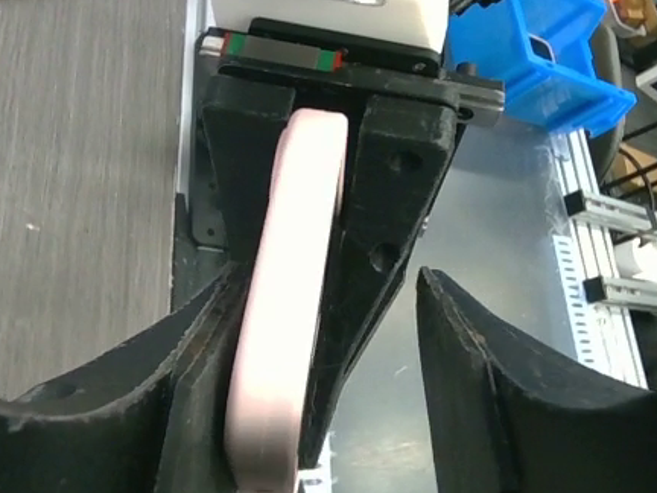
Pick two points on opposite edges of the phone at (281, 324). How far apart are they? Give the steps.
Real span ≈ 1.3 cm
Edges: (244, 319), (316, 329)
Span in the image = sqrt((316 - 244)^2 + (329 - 319)^2) = 73 px
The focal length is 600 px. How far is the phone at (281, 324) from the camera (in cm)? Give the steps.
Depth = focal length * real span / span in the image = 600 * 1.3 / 73 = 10.7 cm
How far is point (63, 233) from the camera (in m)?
0.41
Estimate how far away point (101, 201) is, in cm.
43.0
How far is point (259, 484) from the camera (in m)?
0.10
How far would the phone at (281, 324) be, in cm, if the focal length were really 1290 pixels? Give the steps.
Depth = focal length * real span / span in the image = 1290 * 1.3 / 73 = 23.0 cm
